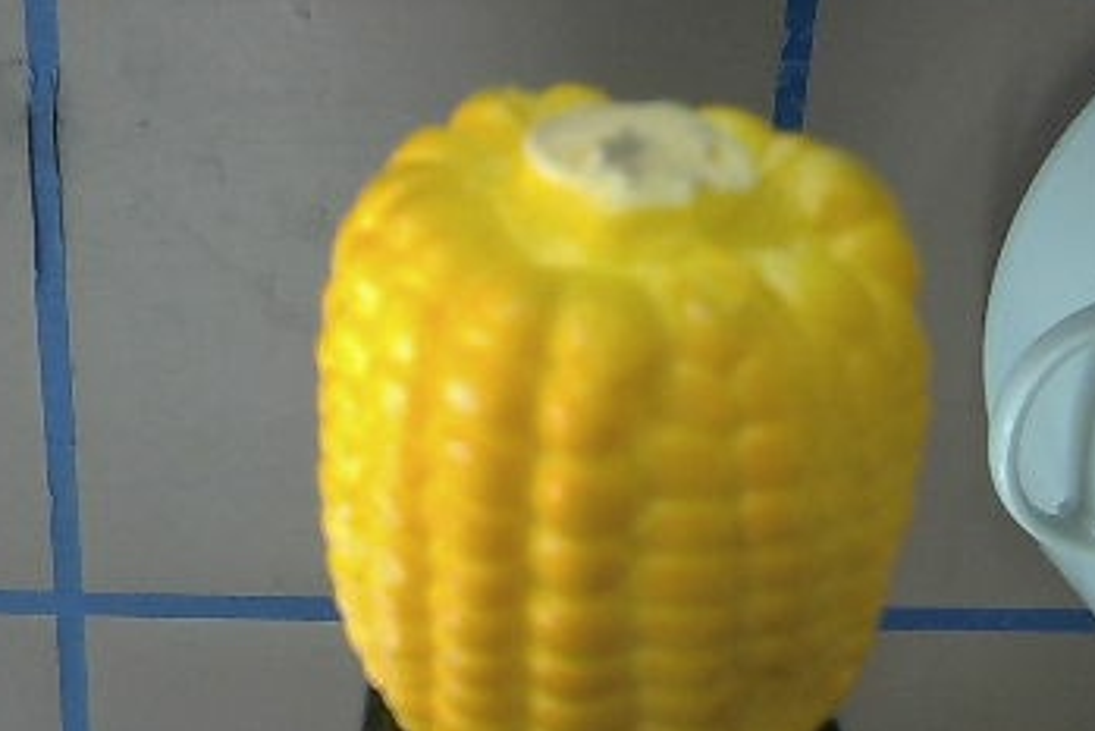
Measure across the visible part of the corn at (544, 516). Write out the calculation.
Real size ≈ 4.7 cm
Endpoints: (324, 516), (908, 516)
Apparent size = 908 - 324 = 584 px
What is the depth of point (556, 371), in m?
0.10
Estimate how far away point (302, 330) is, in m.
0.49
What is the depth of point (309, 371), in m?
0.50
